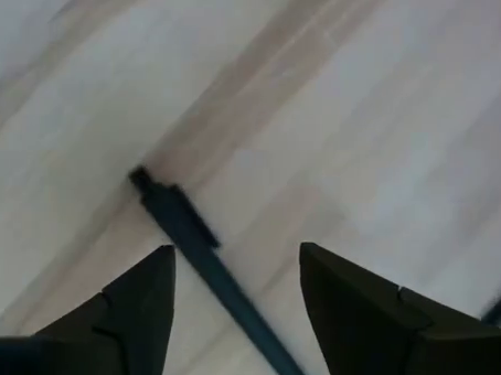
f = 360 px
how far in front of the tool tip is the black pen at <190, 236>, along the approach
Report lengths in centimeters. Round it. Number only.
2

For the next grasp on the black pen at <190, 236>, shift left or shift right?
left

